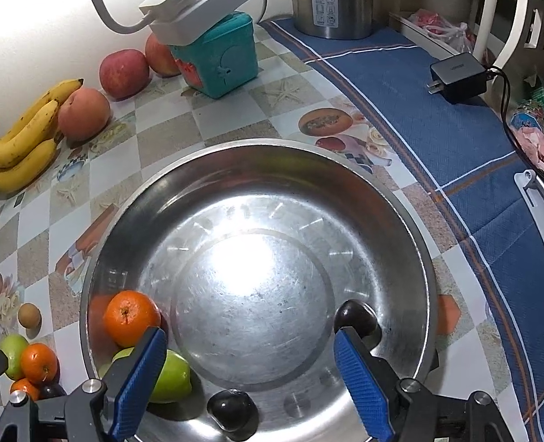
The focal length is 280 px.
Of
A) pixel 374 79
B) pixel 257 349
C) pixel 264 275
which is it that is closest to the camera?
pixel 257 349

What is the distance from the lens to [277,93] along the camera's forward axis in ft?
0.926

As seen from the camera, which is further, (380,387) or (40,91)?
(40,91)

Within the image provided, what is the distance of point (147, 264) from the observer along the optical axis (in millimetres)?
199

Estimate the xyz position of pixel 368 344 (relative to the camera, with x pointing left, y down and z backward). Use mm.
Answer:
(-64, 77, -157)

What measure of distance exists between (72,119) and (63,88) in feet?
0.273

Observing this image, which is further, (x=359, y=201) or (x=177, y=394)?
(x=359, y=201)

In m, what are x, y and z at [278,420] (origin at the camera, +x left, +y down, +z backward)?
(-0.007, 0.125, -0.141)

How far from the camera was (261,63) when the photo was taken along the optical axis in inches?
12.59

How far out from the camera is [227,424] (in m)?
0.127

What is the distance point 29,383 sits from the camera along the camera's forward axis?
0.447 ft

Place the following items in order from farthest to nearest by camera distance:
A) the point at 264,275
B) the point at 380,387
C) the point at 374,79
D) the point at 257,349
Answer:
the point at 374,79 → the point at 264,275 → the point at 257,349 → the point at 380,387

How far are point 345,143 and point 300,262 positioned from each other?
0.392ft

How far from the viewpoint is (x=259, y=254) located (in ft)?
0.646

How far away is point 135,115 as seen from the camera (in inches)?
11.82

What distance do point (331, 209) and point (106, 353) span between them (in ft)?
0.637

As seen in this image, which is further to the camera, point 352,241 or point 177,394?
point 352,241

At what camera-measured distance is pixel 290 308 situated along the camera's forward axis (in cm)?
17.7

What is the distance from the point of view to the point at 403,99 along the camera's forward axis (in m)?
0.266

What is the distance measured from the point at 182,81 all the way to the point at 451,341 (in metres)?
0.405

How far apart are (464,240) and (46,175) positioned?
48.2cm

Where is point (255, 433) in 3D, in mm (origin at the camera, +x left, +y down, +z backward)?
(8, 135, -137)

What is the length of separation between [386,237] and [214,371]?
146mm
